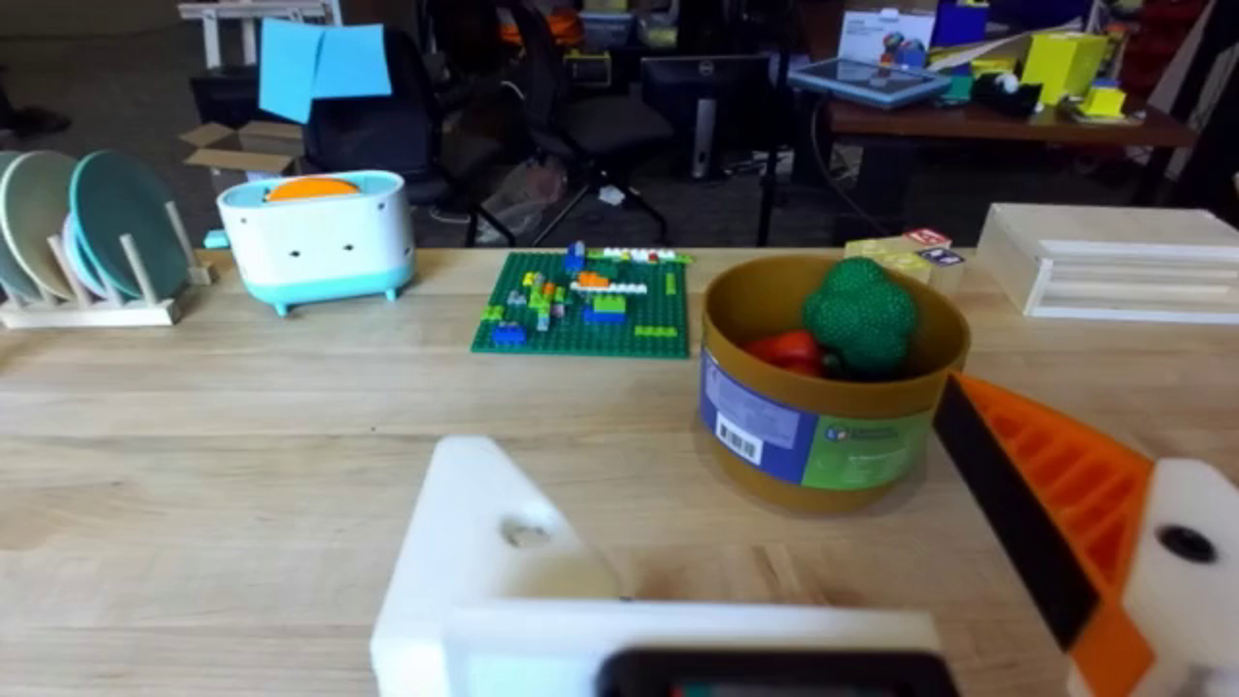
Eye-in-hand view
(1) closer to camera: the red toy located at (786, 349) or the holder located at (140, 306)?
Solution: red toy
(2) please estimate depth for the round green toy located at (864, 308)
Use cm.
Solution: 38.6
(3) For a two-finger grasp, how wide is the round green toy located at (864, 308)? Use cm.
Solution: 6.5
